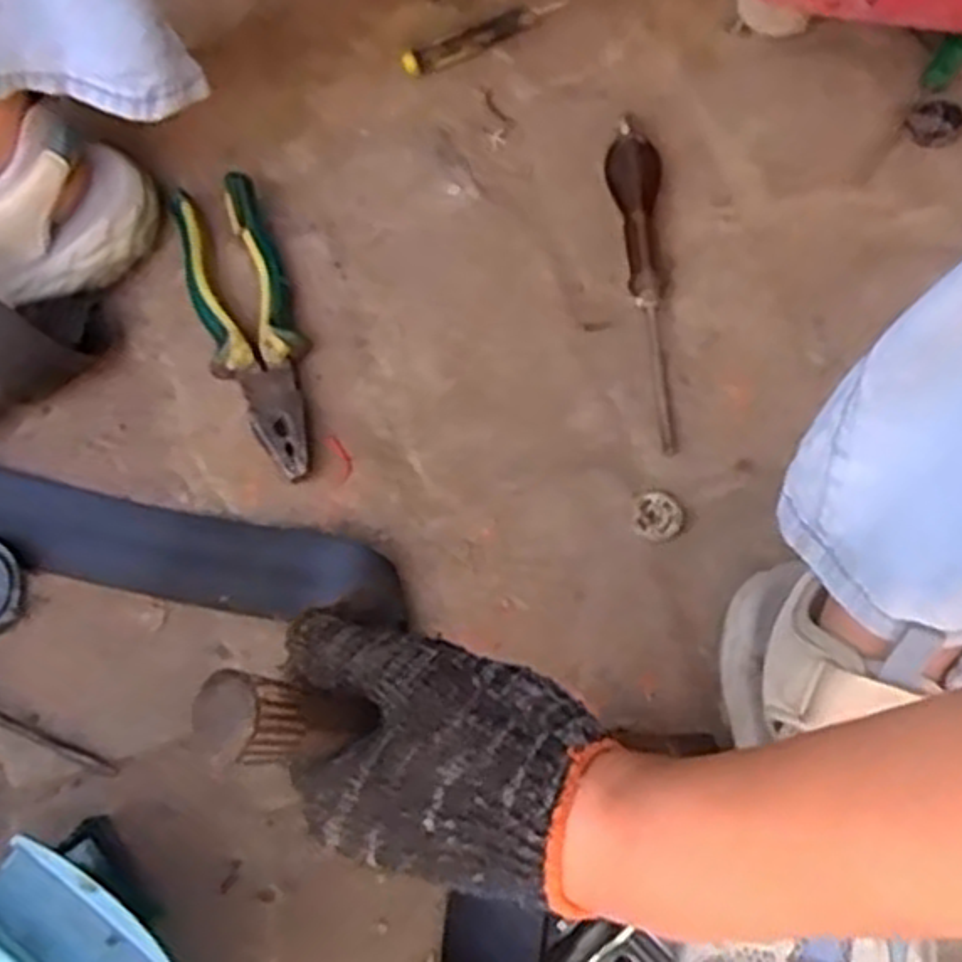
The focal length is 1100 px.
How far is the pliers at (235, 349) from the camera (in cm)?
60.9
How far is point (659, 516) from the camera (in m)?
0.58
